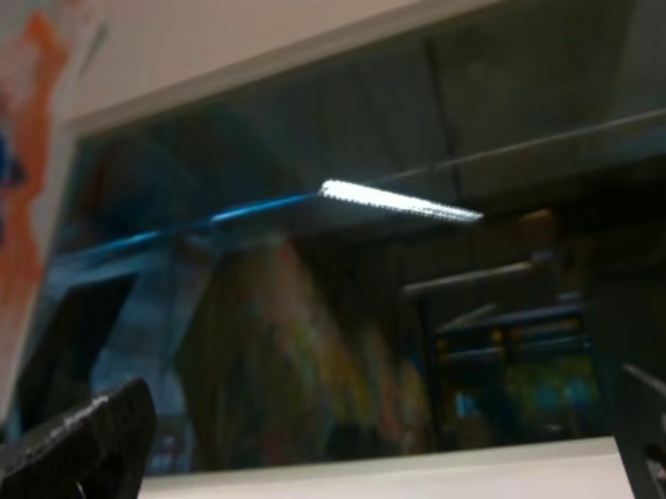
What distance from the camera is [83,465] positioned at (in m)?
0.074

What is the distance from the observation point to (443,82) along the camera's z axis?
0.652m

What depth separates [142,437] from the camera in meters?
0.091

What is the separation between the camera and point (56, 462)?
2.70 inches

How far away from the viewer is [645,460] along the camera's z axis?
80mm

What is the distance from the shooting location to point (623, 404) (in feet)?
0.281

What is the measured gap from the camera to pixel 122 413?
0.277ft

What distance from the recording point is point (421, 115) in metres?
0.670
